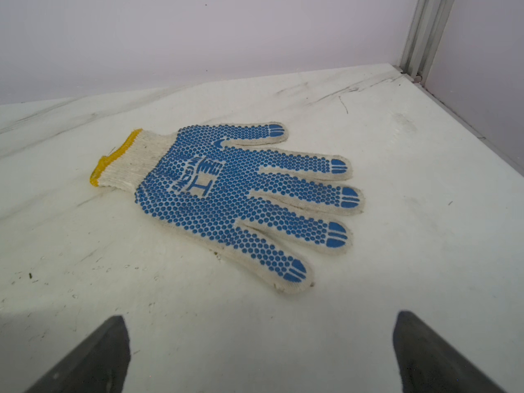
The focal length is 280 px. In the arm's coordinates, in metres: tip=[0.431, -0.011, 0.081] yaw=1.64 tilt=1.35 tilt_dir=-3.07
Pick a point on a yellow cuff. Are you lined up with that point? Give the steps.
Yellow cuff: at (115, 156)
Going straight down, the gripper lands at: (261, 390)
Error right in the image: about -0.132 m
Error up in the image: about 0.161 m
Image right, in the arm's axes = (cos(yaw), sin(yaw)) = (cos(1.64), sin(1.64)) = (-0.069, 0.998)
Image up, in the arm's axes = (-sin(yaw), cos(yaw)) = (-0.998, -0.069)
Move = error right * image right + error up * image up = -0.132 * (-0.069, 0.998) + 0.161 * (-0.998, -0.069) = (-0.152, -0.143) m
Goal = tip + move = (0.431, -0.011) + (-0.152, -0.143) = (0.279, -0.154) m
Distance to move = sqrt((-0.152)^2 + (-0.143)^2) = 0.209 m
Lined up (within 0.02 m)? 0.209 >= 0.02, so no
